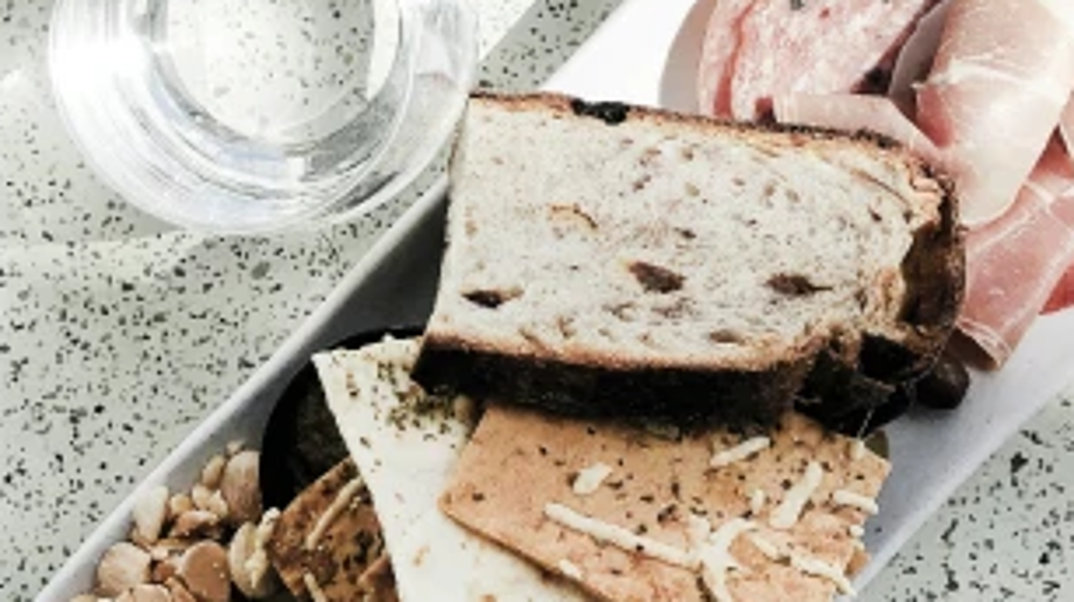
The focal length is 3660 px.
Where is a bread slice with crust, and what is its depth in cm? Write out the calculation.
Pixel: (683, 264)
Opposite edges: (446, 250), (956, 278)
Apparent span = sqrt((956 - 446)**2 + (278 - 250)**2) = 511 px
Physical span ~ 10.4 cm
Distance = focal length * physical span / apparent span = 3660 * 10.4 / 511 = 74.5 cm
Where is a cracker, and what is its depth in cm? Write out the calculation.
Pixel: (680, 523)
Opposite edges: (456, 474), (851, 558)
Apparent span = sqrt((851 - 456)**2 + (558 - 474)**2) = 404 px
Physical span ~ 8.0 cm
Distance = focal length * physical span / apparent span = 3660 * 8.0 / 404 = 72.5 cm
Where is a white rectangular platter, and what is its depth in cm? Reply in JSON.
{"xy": [404, 295], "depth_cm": 76.5}
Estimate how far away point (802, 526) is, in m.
0.73
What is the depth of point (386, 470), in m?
0.73
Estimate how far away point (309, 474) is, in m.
0.75
